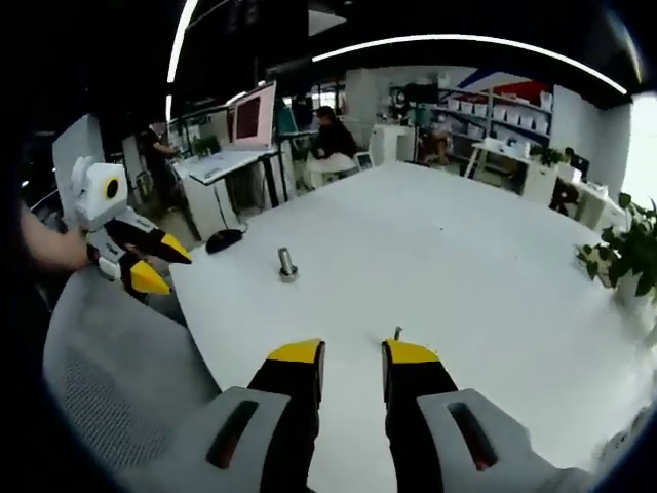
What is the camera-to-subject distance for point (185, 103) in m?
3.12

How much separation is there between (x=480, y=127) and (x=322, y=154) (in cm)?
407.8

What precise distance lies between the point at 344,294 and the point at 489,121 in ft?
17.59

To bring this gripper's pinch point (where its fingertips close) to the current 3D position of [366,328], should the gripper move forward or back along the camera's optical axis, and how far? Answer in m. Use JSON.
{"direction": "forward", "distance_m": 0.185}

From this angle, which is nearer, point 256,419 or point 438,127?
point 256,419

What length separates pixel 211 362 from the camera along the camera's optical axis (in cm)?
25.7

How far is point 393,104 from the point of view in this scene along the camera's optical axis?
183.09 inches

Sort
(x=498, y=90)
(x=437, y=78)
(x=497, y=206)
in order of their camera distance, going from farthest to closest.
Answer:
(x=437, y=78) → (x=498, y=90) → (x=497, y=206)

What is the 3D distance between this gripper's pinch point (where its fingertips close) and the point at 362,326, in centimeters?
20.2

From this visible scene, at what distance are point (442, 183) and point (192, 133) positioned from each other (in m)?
5.11

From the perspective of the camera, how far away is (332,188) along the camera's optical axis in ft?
2.67

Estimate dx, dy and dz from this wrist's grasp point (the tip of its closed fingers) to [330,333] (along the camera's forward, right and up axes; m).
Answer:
(0.182, -0.032, -0.075)

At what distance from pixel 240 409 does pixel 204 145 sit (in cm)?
339.7

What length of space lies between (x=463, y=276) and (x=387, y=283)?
0.16m

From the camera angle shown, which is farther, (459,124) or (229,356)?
(459,124)

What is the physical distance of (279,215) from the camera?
647 mm

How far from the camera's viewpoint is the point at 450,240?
491mm

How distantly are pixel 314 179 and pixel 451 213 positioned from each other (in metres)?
1.93

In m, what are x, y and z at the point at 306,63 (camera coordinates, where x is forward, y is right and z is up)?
(1.386, -0.329, 1.626)

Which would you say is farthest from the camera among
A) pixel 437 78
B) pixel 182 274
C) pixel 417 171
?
pixel 437 78

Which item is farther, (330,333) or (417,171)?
(417,171)

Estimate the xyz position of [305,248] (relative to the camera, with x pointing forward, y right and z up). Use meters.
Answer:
(0.495, -0.088, -0.002)

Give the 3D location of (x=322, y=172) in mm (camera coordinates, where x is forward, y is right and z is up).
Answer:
(2278, -227, 822)

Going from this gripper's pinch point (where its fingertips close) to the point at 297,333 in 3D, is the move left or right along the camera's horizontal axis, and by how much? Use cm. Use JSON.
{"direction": "left", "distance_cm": 8.3}

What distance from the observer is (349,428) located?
0.616 ft

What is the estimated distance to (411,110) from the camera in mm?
3427

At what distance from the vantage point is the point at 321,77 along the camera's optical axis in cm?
494.8
